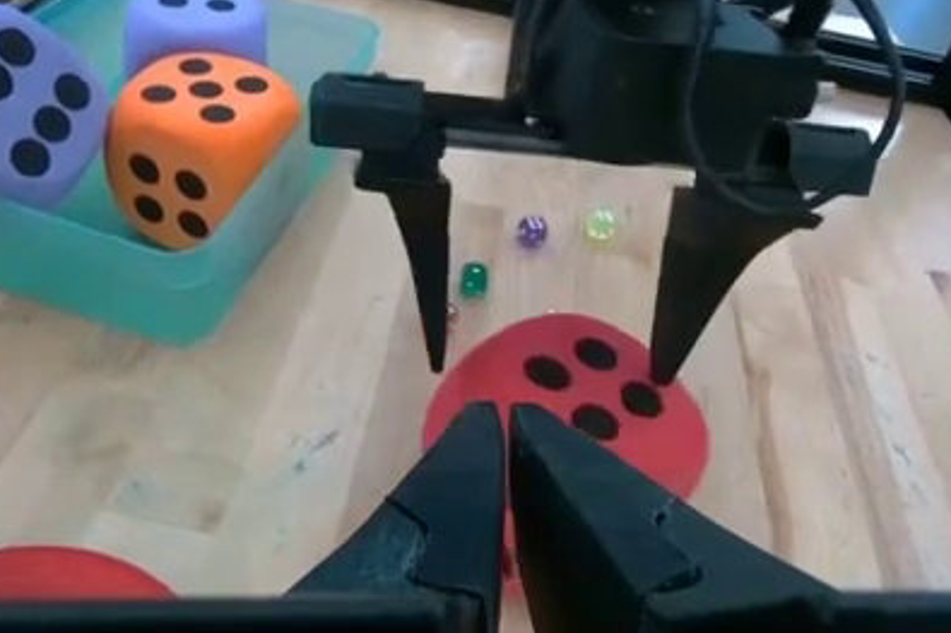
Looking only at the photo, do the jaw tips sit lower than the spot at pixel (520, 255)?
Yes.
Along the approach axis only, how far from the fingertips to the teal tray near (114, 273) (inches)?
8.9 inches from the fingertips.
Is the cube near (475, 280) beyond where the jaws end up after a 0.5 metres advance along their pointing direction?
no
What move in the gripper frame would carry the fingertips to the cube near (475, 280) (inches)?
You'd move 0.5 inches right, 3.2 inches down and 11.8 inches forward.
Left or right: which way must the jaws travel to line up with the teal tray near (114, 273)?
Going by the photo, left.
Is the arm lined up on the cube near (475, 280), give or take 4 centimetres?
no
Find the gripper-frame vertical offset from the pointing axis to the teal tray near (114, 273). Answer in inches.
It's 2.1 inches down.
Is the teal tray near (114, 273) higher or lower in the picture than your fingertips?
In the picture, the teal tray near (114, 273) appears higher than the fingertips.
